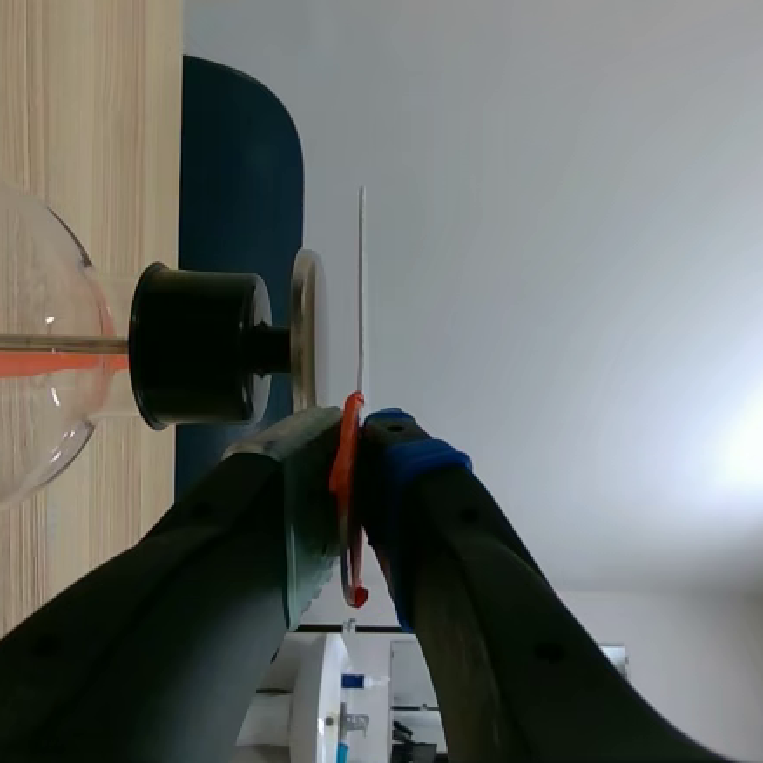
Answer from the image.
How wide does the hand have to open to take the black stopper? Report lengths in cm.
Roughly 3.4 cm
How far is the black stopper from me, looking through this camera? Report lengths in cm.
Roughly 14.8 cm
